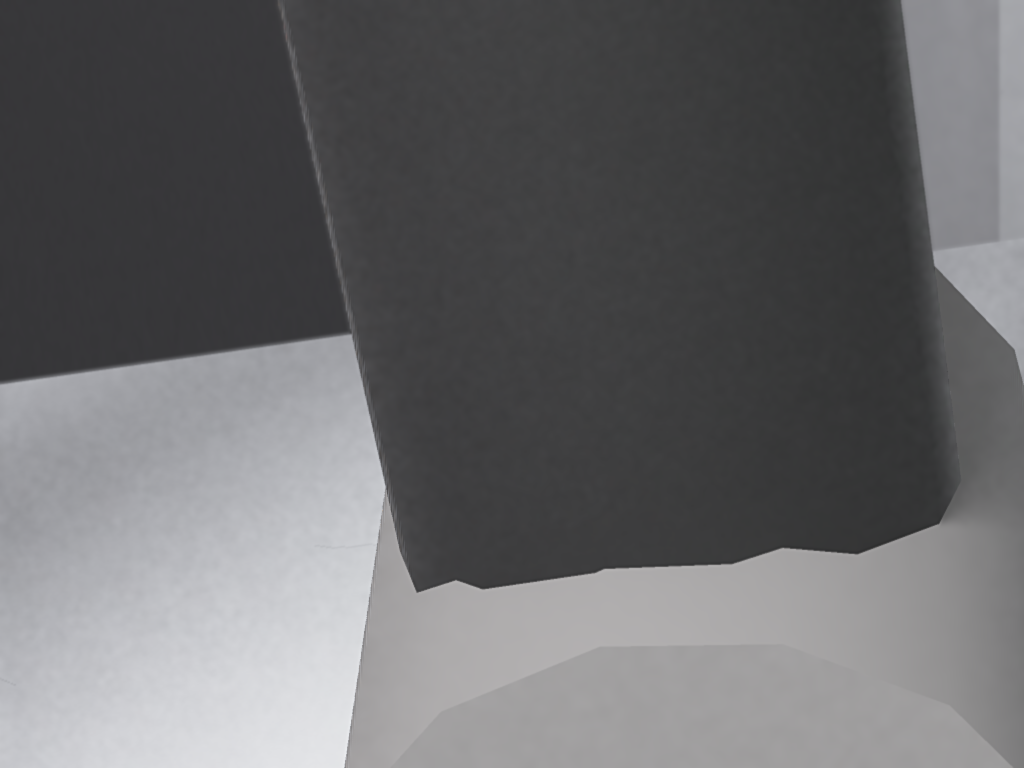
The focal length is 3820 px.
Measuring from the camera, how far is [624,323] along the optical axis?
1.545 ft

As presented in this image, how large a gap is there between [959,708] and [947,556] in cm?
3.2

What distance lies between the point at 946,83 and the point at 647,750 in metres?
1.435

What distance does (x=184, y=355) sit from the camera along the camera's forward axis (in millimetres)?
2028

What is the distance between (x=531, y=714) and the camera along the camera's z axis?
0.484 metres

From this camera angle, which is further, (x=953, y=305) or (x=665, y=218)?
(x=953, y=305)

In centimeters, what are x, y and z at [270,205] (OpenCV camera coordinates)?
(-13.6, -10.1, 215.5)

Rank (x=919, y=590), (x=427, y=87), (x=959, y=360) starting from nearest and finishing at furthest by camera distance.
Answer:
(x=427, y=87) < (x=919, y=590) < (x=959, y=360)

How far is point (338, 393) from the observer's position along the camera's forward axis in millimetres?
824

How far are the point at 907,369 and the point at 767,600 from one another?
1.48 inches

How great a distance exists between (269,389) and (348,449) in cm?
3.1

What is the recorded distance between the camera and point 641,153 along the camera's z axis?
18.03 inches

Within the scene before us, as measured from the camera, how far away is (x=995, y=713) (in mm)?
490

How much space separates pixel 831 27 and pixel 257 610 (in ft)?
1.048

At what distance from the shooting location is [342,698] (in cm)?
73.3

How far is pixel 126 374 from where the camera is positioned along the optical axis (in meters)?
0.836

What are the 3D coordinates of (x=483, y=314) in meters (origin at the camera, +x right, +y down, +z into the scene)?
(-0.004, -0.009, 0.475)

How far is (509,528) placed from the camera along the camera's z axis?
494mm

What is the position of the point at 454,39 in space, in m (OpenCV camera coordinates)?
(-0.007, -0.041, 0.453)

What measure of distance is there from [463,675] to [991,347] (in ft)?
0.401

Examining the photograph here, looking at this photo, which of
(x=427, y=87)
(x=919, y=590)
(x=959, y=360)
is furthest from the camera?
(x=959, y=360)

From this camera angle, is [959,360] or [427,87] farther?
[959,360]

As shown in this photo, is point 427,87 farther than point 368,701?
No
